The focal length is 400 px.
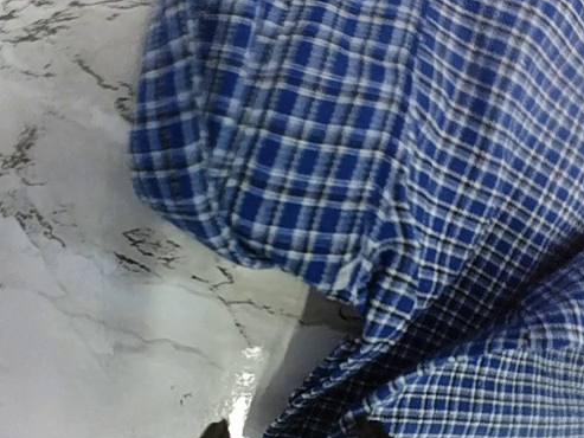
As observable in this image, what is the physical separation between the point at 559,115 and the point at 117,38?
0.369 ft

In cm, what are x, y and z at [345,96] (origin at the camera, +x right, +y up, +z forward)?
(1.1, 2.5, 7.9)

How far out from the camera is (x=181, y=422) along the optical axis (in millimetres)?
106

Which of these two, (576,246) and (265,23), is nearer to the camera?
(265,23)

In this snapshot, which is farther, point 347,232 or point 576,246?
point 576,246

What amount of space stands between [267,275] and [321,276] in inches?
0.81

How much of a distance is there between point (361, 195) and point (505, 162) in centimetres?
4.0

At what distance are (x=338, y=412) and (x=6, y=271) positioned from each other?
99 mm

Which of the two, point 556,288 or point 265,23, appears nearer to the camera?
point 265,23

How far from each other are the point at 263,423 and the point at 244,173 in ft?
0.262

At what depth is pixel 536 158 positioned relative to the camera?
3.63 inches

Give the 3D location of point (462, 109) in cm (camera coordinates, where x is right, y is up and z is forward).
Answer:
(4.0, 2.6, 8.5)

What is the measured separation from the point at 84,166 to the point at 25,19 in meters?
0.039

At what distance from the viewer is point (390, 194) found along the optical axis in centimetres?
8.3

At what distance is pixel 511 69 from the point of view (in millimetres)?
80

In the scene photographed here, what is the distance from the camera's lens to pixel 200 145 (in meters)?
0.073

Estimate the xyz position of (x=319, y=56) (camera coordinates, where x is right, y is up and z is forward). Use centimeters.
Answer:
(0.5, 3.3, 7.6)

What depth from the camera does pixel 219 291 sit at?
9.8 centimetres

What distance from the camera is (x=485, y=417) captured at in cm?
10.5

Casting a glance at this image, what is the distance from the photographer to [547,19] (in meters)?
0.078

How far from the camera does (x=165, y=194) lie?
7.6 cm
